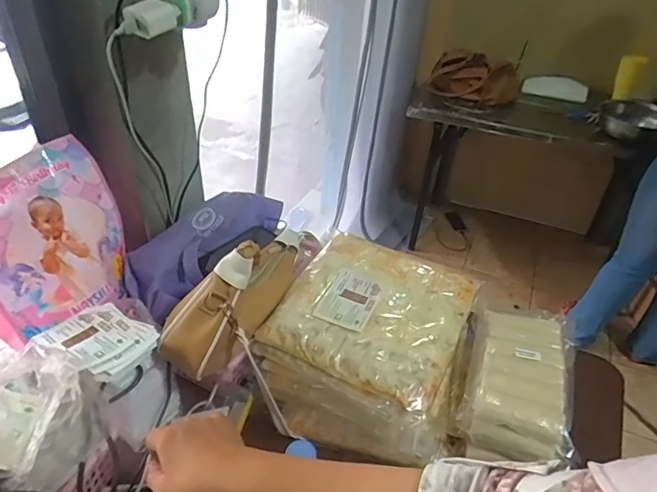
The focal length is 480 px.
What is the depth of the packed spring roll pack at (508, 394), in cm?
65.5
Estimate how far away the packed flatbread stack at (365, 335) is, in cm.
70.7
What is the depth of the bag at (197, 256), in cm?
78.2
